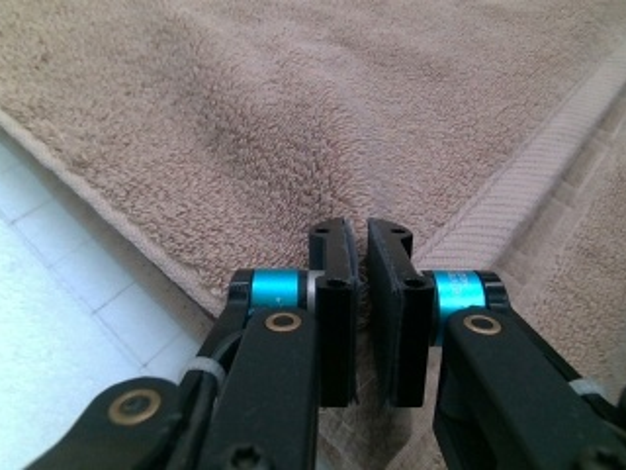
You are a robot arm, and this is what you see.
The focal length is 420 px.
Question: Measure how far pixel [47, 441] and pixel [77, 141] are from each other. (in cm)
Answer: about 9.8 centimetres

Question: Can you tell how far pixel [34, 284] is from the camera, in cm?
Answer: about 13.0 centimetres

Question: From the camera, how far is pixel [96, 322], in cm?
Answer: about 12.5 centimetres

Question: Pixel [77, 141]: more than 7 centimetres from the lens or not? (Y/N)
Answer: Y

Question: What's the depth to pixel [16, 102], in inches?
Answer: about 6.3 inches

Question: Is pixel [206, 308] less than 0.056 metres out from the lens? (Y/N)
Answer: N

